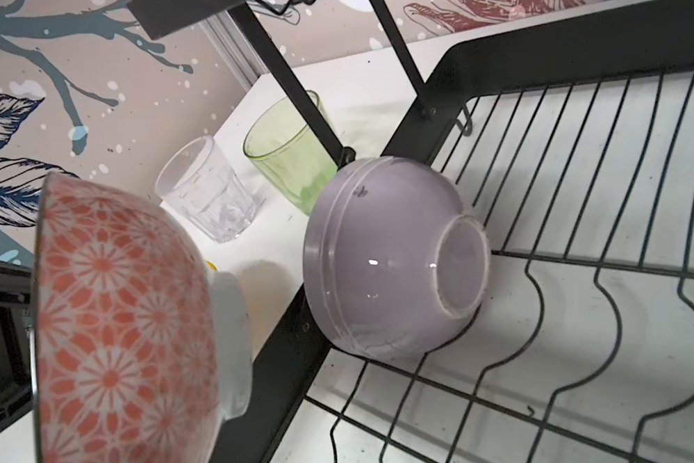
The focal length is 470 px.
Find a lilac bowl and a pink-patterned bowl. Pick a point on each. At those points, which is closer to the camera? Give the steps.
Lilac bowl: at (394, 242), depth ≈ 23.1 cm
Pink-patterned bowl: at (125, 329), depth ≈ 11.4 cm
Comparison: 11.4 < 23.1
Closer: pink-patterned bowl
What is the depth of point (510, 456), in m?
0.236
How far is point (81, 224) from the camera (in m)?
0.120
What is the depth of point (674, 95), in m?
0.299
